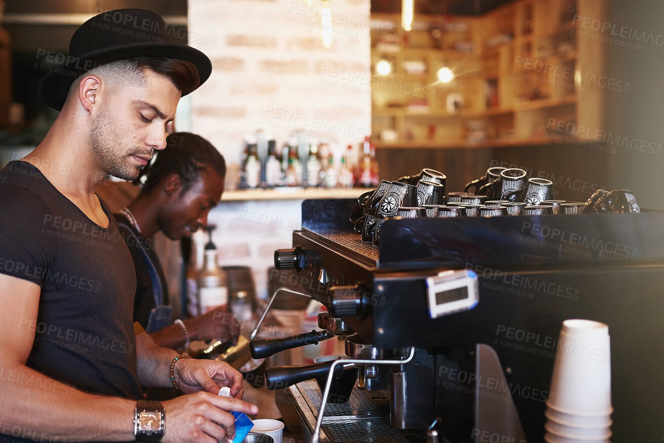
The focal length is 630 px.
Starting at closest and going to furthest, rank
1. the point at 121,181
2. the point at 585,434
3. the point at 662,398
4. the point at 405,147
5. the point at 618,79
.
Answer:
the point at 585,434 → the point at 662,398 → the point at 121,181 → the point at 618,79 → the point at 405,147

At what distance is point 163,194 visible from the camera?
7.42ft

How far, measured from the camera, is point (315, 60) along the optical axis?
3107 mm

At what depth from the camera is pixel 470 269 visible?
1060mm

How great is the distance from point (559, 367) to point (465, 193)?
0.58 m

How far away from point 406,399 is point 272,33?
7.53 feet

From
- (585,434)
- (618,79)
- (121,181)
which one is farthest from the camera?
(618,79)

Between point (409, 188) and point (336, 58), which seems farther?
point (336, 58)

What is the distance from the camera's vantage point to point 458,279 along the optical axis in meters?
1.00

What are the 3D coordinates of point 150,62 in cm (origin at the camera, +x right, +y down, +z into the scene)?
(-36, -32, 126)

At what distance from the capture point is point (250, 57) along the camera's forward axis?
9.98 ft

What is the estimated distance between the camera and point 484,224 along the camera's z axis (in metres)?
1.08

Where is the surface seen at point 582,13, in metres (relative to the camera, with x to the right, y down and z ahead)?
(1.94, -1.62, 5.09)

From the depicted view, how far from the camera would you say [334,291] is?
1.02m

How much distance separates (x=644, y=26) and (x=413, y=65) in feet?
8.81

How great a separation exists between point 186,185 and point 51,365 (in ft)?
3.86

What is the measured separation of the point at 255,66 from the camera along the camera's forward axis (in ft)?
10.0

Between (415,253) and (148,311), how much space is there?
126cm

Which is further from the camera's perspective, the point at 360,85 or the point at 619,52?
the point at 619,52

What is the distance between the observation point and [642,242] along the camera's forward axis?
3.83 feet

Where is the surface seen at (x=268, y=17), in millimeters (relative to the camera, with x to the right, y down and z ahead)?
(-304, -978, 3050)

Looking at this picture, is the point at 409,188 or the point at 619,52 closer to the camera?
the point at 409,188

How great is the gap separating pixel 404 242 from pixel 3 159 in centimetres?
471
